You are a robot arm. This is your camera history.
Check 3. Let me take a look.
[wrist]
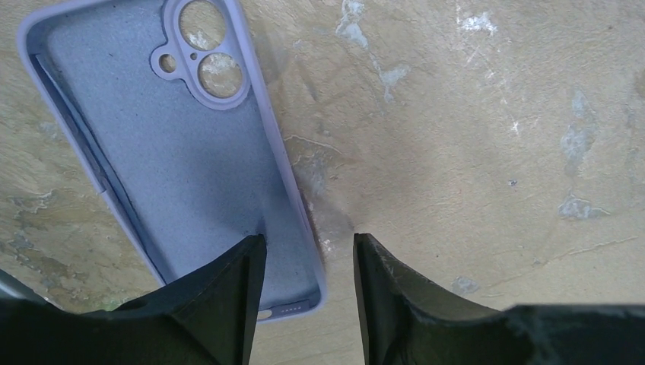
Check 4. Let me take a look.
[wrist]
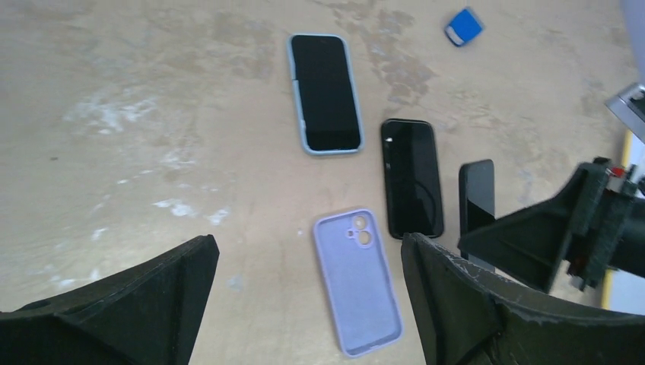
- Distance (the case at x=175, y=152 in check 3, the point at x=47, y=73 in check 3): 5.0 cm
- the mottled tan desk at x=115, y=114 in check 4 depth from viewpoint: 32.3 cm
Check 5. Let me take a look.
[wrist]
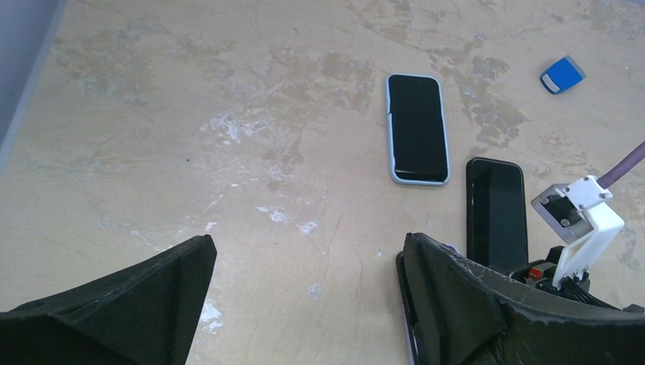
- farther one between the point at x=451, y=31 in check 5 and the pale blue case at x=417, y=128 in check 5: The point at x=451, y=31 in check 5
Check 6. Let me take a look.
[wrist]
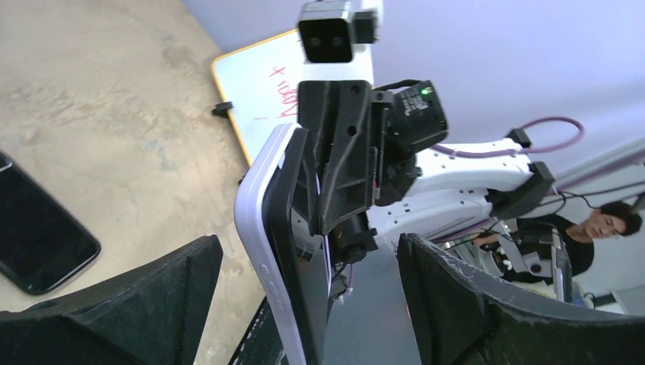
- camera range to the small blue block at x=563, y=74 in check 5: 47.1 cm
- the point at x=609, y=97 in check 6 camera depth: 64.0 cm
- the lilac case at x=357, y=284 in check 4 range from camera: 36.8 cm
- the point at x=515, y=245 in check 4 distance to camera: 26.7 cm
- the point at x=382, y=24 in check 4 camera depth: 45.0 cm
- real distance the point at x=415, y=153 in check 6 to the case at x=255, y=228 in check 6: 24.5 cm
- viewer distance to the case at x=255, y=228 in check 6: 13.6 cm
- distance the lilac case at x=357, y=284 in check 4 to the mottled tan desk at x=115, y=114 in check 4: 30.9 cm
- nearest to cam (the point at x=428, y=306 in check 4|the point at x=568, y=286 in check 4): The point at x=428, y=306 in check 4
